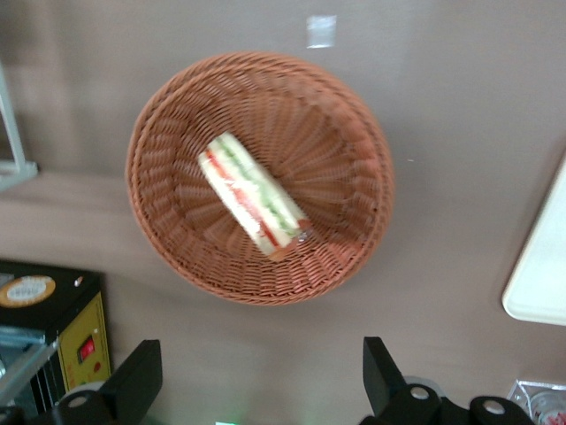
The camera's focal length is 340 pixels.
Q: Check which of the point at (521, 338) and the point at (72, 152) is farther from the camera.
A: the point at (521, 338)
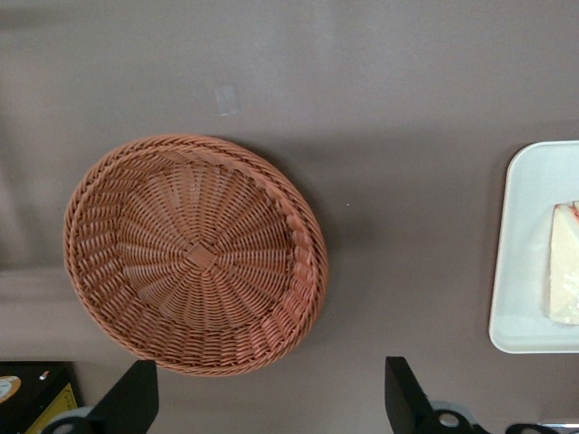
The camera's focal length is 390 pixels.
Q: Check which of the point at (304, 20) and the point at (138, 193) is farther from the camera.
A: the point at (138, 193)
